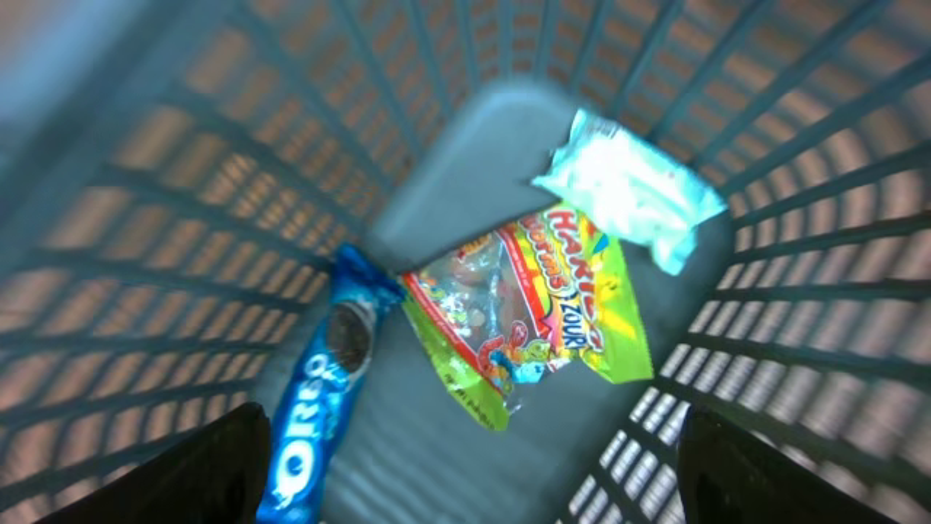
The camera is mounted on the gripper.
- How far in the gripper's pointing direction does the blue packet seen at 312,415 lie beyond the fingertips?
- about 15.6 centimeters
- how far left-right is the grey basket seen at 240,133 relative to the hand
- left: 9.8 centimeters
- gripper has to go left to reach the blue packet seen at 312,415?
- yes
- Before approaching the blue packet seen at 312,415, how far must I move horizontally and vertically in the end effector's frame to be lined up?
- left: 9.9 centimeters / down: 14.7 centimeters
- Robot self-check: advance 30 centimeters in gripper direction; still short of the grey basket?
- no
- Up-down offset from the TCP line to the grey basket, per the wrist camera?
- up: 3.3 centimeters
